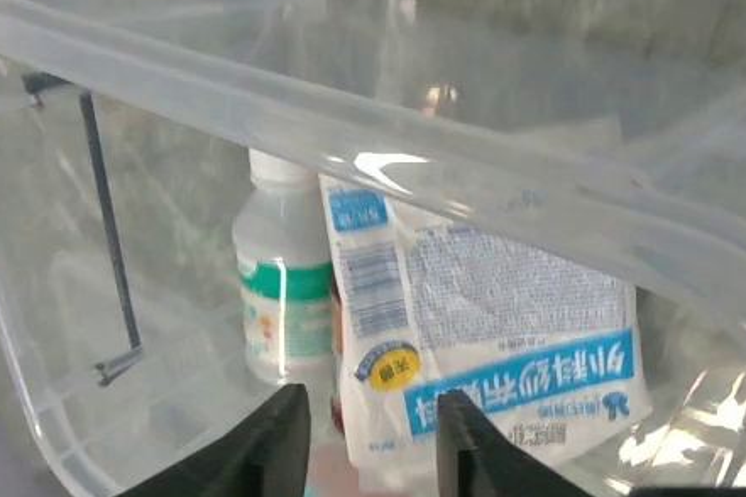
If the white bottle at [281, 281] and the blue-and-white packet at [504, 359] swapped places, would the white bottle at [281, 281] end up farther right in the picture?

yes

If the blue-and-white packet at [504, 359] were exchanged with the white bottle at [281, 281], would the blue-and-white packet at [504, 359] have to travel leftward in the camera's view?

yes

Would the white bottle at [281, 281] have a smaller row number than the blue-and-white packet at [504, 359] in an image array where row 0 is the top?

yes

